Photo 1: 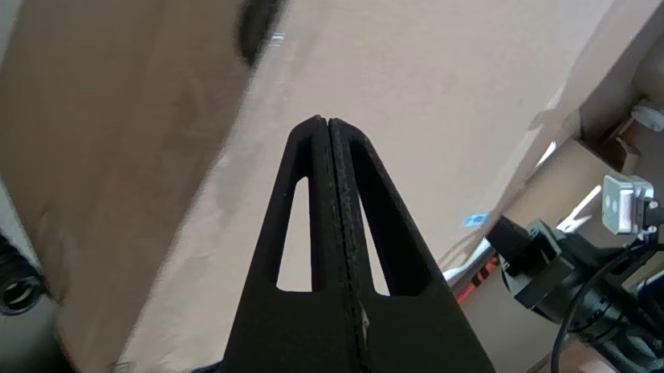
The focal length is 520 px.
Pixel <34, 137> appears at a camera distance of 21.6 centimetres.
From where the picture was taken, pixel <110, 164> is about 17.4 centimetres away.
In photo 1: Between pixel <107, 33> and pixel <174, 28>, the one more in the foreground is pixel <174, 28>.
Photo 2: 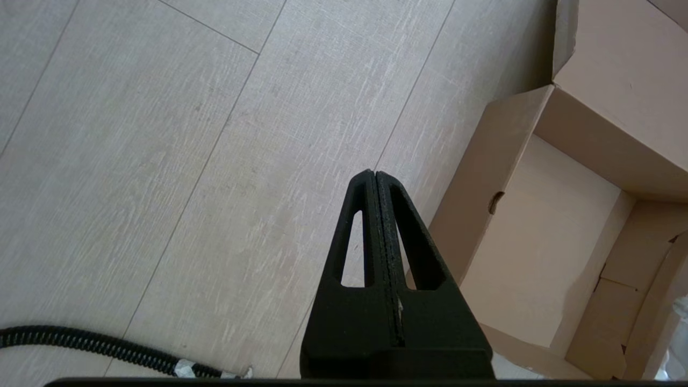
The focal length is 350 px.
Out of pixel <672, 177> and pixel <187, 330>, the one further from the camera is pixel <672, 177>.
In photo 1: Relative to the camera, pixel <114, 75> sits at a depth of 17.5 centimetres.
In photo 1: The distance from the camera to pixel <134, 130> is 16.4 centimetres.
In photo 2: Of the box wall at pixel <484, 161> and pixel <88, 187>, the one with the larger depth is the box wall at pixel <484, 161>.
